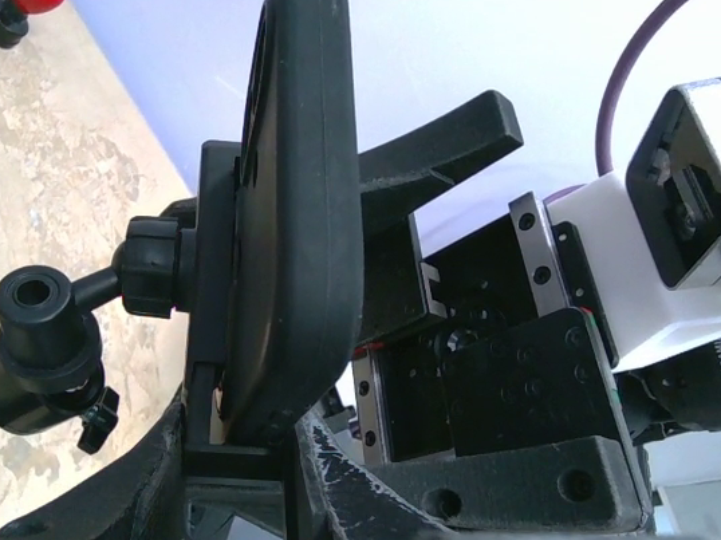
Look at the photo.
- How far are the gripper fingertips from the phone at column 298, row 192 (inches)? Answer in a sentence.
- The phone at column 298, row 192 is located 3.0 in from the end effector's fingertips.
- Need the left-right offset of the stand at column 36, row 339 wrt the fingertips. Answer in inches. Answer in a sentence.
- The lateral move that lines the hand up with the stand at column 36, row 339 is 2.3 in to the left.
